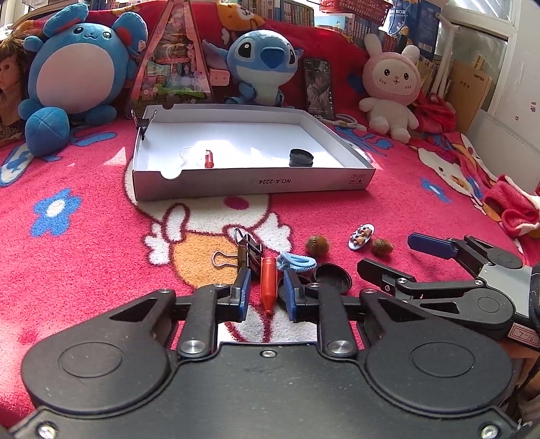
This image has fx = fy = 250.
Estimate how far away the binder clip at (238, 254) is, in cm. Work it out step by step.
True size ≈ 2.8 cm
Endpoints: (235, 267), (245, 233)
Size in the image = √((245 − 235)² + (267 − 233)²) = 35 px
Depth = focal length × true size ÷ size in the image = 250 × 2.8 ÷ 35 = 20.0 cm
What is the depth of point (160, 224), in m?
0.21
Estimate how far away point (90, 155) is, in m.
0.27
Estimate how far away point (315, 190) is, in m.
0.30
